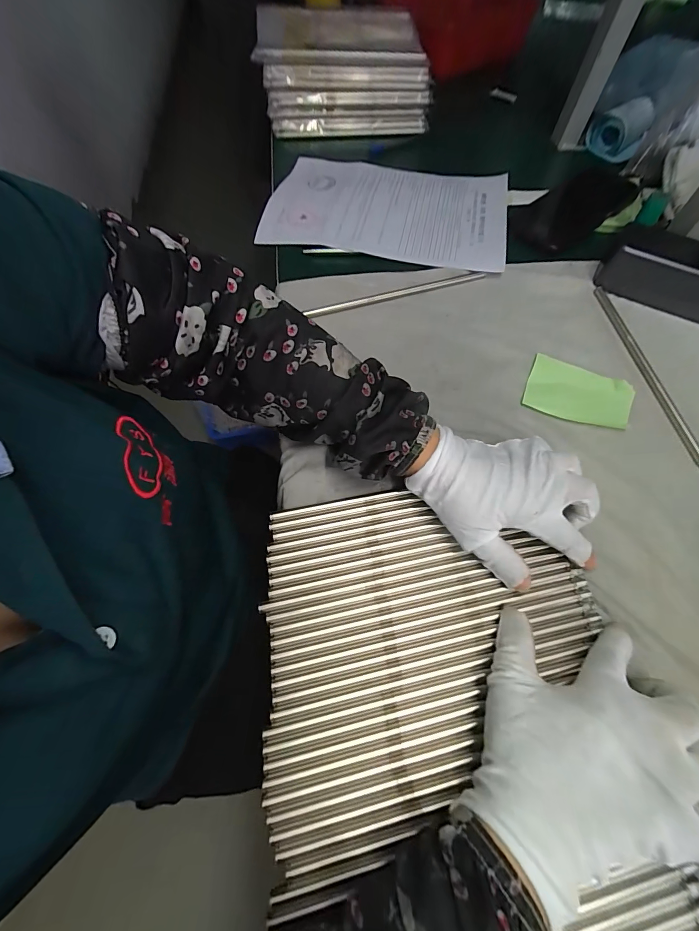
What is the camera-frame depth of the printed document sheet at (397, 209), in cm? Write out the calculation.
Edge pixels: (266, 204), (507, 225)
Real span across the line of sight ≈ 30.9 cm
Span in pixels = √((507 − 266)² + (225 − 204)²) = 242 px
Focal length ≈ 360 px
Distance = focal length × real span ÷ span in pixels = 360 × 30.9 ÷ 242 = 46.0 cm
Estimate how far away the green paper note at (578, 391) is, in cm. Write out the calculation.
Edge pixels: (527, 379), (630, 412)
Real span across the line of sight ≈ 10.2 cm
Span in pixels = √((630 − 527)² + (412 − 379)²) = 108 px
Distance = focal length × real span ÷ span in pixels = 360 × 10.2 ÷ 108 = 34.0 cm
